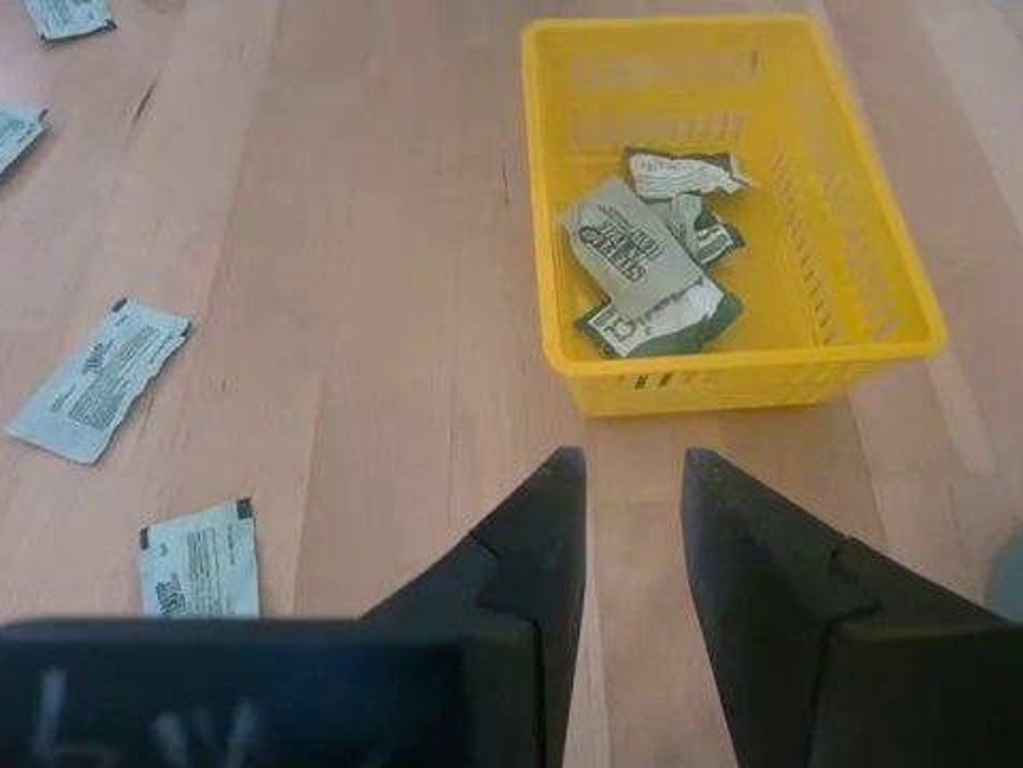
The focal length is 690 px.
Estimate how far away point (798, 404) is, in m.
0.242
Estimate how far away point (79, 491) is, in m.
0.220
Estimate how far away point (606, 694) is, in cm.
19.5
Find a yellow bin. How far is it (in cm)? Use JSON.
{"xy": [704, 84], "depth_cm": 27.5}
